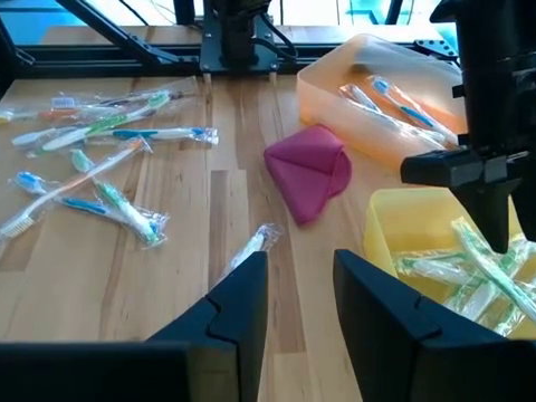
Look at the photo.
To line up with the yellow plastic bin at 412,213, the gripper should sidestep right.
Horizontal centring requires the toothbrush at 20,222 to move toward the right.
